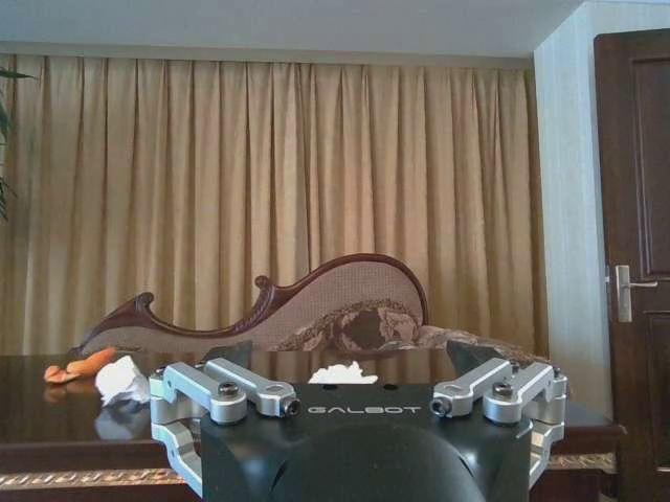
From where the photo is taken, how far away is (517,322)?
263.5 centimetres

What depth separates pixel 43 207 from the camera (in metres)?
2.448

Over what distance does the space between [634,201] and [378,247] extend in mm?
1323

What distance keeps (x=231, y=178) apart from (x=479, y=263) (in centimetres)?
164.2

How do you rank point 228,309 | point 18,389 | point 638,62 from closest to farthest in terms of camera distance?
point 18,389 → point 638,62 → point 228,309

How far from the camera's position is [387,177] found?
2.643m

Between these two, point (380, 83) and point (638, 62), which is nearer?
point (638, 62)

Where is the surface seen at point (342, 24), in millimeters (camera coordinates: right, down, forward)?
(62, -1194, 2129)

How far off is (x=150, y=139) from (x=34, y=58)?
2.832ft

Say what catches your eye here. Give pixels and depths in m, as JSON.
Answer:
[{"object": "scraps", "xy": [120, 380], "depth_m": 0.477}]

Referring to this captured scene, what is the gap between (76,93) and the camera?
2513 millimetres

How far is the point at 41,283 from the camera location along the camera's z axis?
241.1 centimetres

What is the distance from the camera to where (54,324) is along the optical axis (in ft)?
7.931

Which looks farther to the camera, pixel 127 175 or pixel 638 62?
pixel 127 175

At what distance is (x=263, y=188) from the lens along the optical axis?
2525 millimetres

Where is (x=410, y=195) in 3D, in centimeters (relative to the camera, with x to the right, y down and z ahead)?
(51.6, -37.5, 265.1)

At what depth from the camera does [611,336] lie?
67.39 inches

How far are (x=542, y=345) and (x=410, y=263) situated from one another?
38.93 inches
